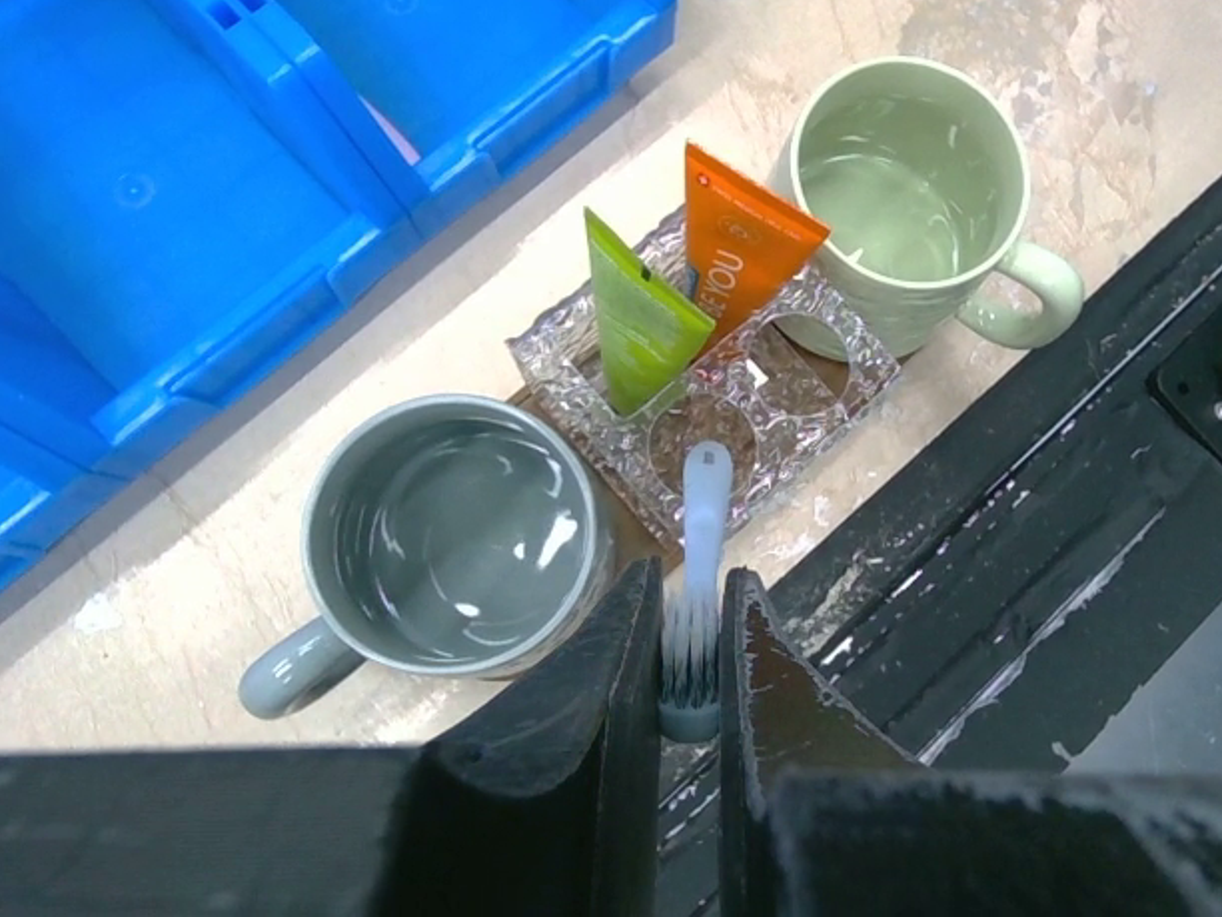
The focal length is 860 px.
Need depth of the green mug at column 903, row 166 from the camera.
It's roughly 38.1 centimetres from the lens.
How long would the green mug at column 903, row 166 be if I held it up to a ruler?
Somewhere around 12.8 centimetres.
